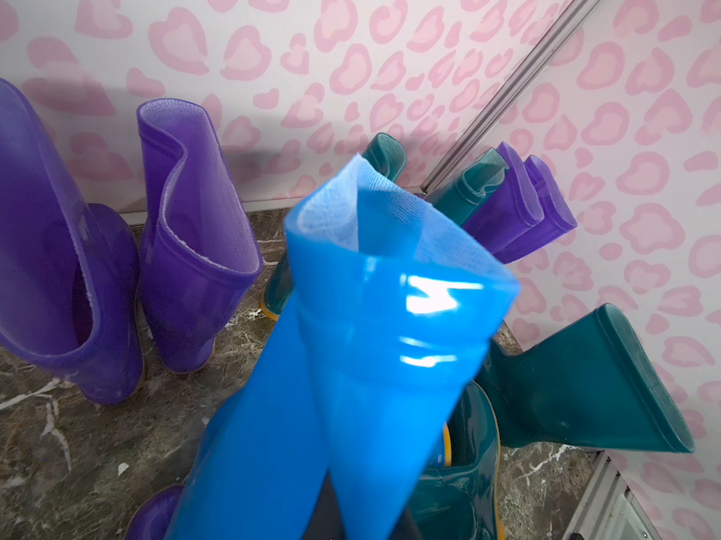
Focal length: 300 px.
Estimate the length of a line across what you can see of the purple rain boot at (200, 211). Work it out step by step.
Real size ≈ 26.7 cm
Endpoints: (198, 105), (203, 364)
Size in pixels = √((203 − 198)² + (364 − 105)²) = 259 px
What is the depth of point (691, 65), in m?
0.482
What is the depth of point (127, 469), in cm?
32.2
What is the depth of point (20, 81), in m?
0.287
